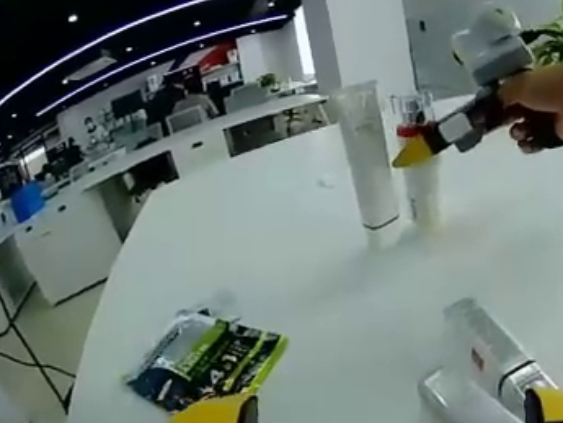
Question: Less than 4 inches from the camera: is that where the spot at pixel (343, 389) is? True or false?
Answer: False

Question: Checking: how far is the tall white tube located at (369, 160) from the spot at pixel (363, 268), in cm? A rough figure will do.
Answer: 12 centimeters

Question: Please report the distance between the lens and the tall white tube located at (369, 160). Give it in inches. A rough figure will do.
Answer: 13 inches

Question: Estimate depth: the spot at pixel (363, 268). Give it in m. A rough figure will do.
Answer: 0.36 meters

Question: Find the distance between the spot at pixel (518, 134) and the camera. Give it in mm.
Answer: 288 millimeters

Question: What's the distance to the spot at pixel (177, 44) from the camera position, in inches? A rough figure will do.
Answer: 209 inches

